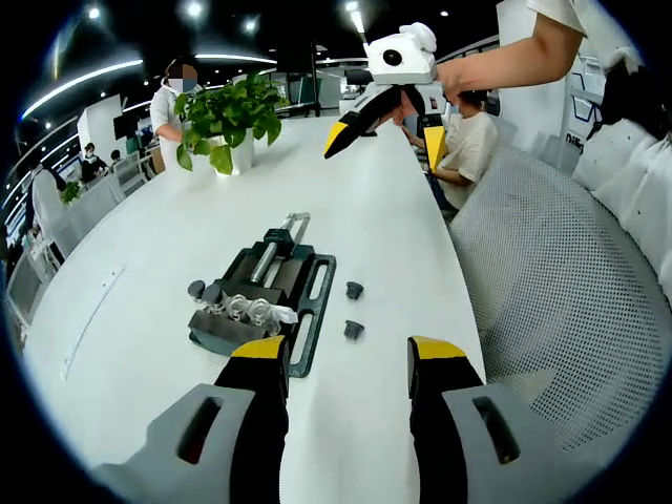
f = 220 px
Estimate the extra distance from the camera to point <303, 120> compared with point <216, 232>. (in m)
1.052 meters
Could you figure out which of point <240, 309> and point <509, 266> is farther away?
point <509, 266>
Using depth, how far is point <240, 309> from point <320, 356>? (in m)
0.083 meters
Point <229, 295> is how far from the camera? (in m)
0.182 meters
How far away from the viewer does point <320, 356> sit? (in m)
0.184 meters
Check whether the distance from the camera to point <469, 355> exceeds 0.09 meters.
yes
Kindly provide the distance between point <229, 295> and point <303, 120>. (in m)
1.551 meters
